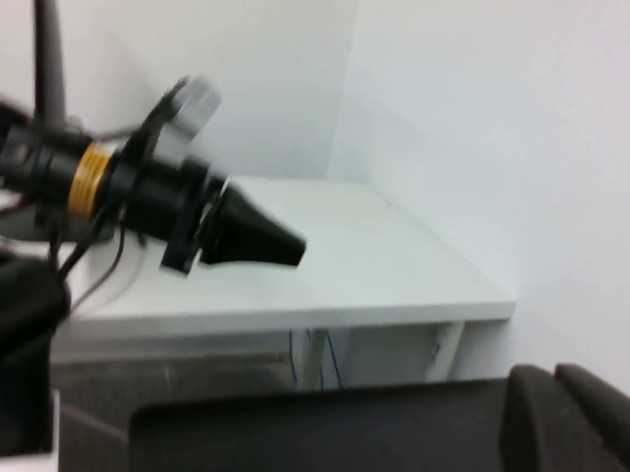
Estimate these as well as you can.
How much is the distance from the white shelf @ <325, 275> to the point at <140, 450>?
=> Approx. 369 mm
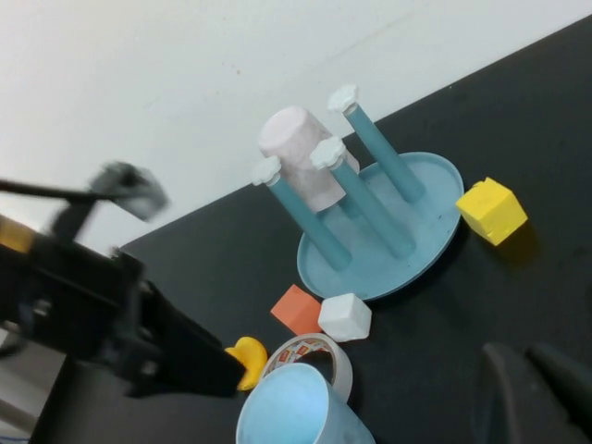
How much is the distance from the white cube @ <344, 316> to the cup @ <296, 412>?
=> Approx. 79 mm
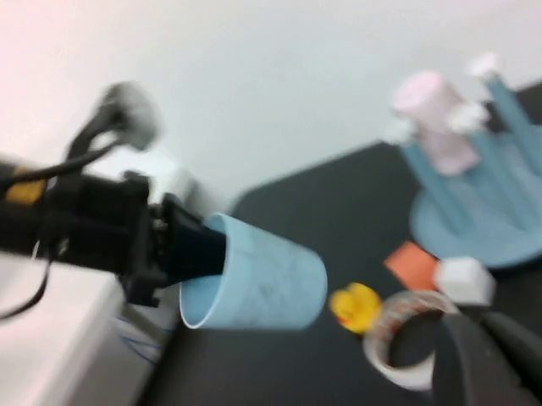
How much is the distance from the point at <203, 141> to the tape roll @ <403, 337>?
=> Approx. 523 mm
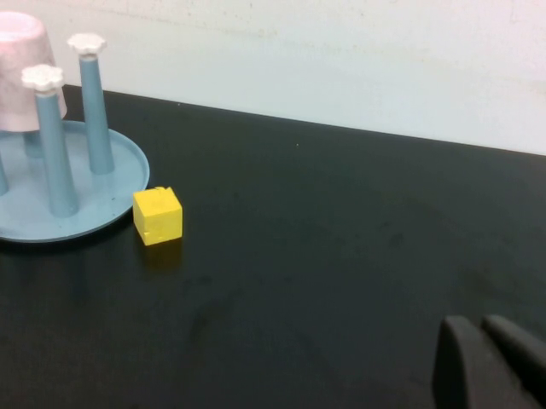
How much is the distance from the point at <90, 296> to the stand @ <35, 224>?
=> Approx. 75 mm
